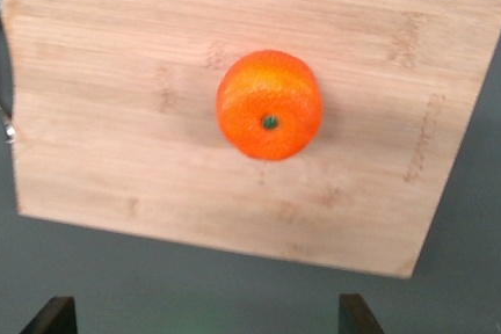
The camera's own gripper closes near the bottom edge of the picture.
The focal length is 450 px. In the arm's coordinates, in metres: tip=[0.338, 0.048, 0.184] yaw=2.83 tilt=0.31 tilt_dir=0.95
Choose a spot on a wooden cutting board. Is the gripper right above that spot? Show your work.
Wooden cutting board: pixel (132, 7)
Spot straight below the gripper: (247, 144)
Gap right in the picture: about -0.074 m
Gap up in the picture: about 0.100 m
Picture right, in the arm's axes = (cos(yaw), sin(yaw)) = (cos(2.83), sin(2.83)) = (-0.952, 0.307)
Picture up, in the arm's axes = (-sin(yaw), cos(yaw)) = (-0.307, -0.952)
Move = gap right * picture right + gap up * picture up = -0.074 * (-0.952, 0.307) + 0.100 * (-0.307, -0.952) = (0.040, -0.118) m
New position = tip + move = (0.338, 0.048) + (0.040, -0.118) = (0.378, -0.070) m
Length of the move = sqrt(0.040^2 + (-0.118)^2) = 0.125 m
Lined up (within 0.02 m)? 0.125 >= 0.02, so no
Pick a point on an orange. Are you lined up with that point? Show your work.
Orange: pixel (269, 100)
Spot straight below the gripper: (247, 144)
Gap right in the picture: about 0.019 m
Gap up in the picture: about 0.050 m
Picture right, in the arm's axes = (cos(yaw), sin(yaw)) = (cos(2.83), sin(2.83)) = (-0.952, 0.307)
Picture up, in the arm's axes = (-sin(yaw), cos(yaw)) = (-0.307, -0.952)
Move = gap right * picture right + gap up * picture up = 0.019 * (-0.952, 0.307) + 0.050 * (-0.307, -0.952) = (-0.033, -0.042) m
New position = tip + move = (0.338, 0.048) + (-0.033, -0.042) = (0.305, 0.006) m
Length of the move = sqrt((-0.033)^2 + (-0.042)^2) = 0.053 m
Lined up (within 0.02 m)? 0.053 >= 0.02, so no
